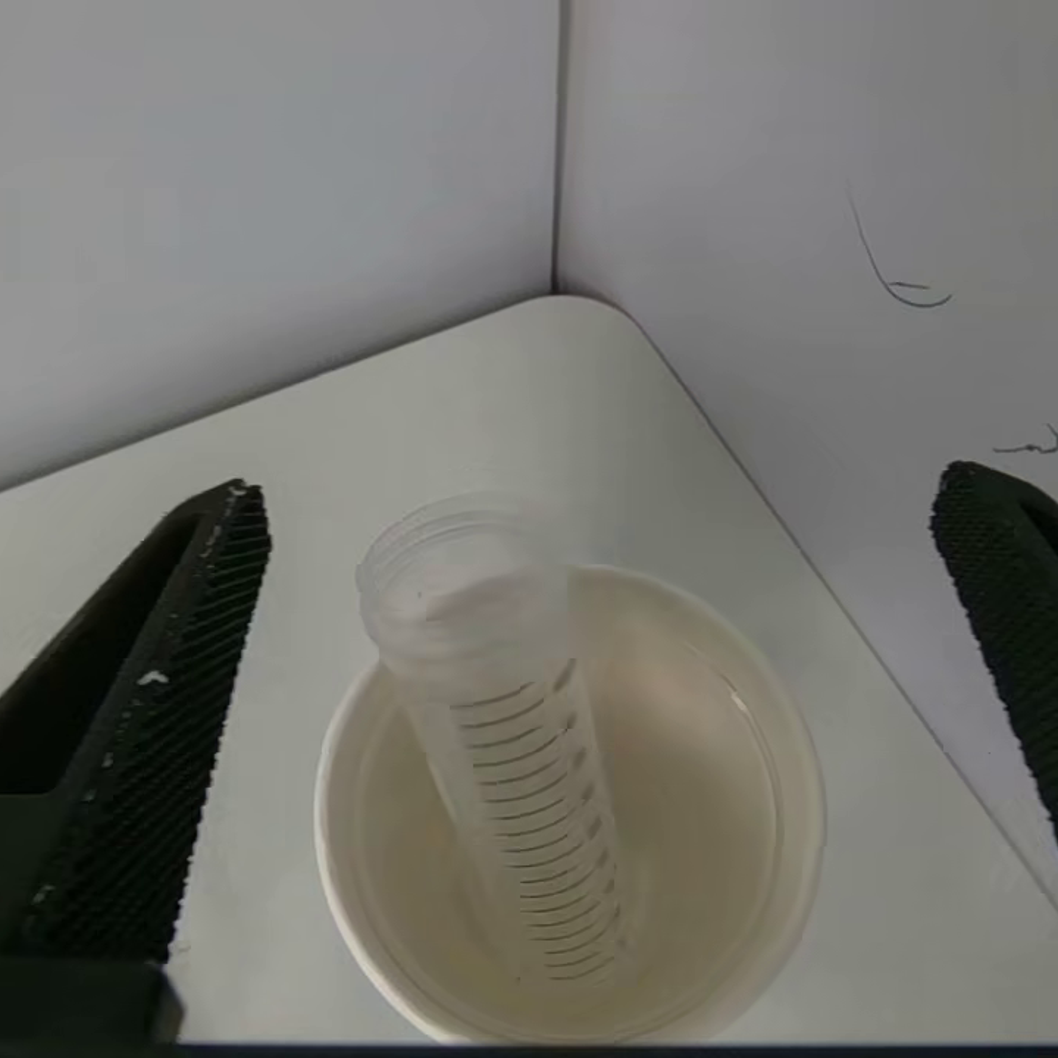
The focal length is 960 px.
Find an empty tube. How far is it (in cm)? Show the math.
Position in the image: (498, 704)
Opposite edges: (434, 776), (591, 709)
Apparent size = sqrt((591 - 434)^2 + (776 - 709)^2) = 171 px
Physical size ≈ 2.9 cm
Depth = focal length * physical size / apparent size = 960 * 2.9 / 171 = 16.3 cm
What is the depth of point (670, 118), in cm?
23.7
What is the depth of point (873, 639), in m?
0.251
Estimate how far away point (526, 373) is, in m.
0.308
